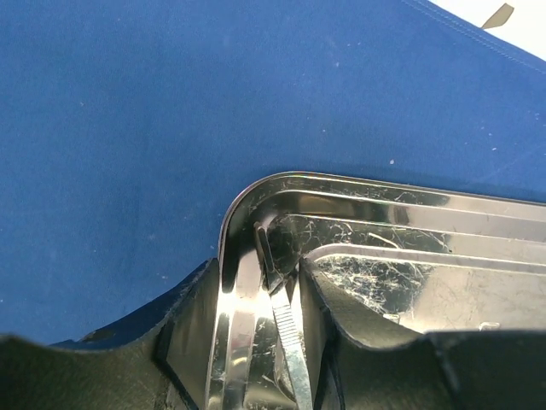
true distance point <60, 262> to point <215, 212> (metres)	0.076
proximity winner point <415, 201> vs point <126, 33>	point <126, 33>
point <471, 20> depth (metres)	0.154
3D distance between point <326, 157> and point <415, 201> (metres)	0.049
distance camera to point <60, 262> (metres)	0.154
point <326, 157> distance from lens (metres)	0.155
